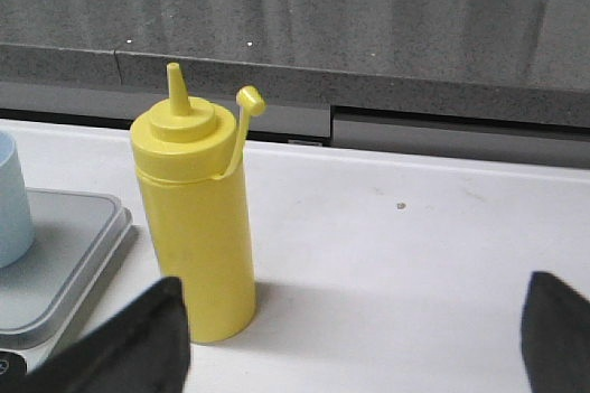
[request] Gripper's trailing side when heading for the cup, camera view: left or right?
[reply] Right
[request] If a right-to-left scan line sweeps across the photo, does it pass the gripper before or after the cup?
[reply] Before
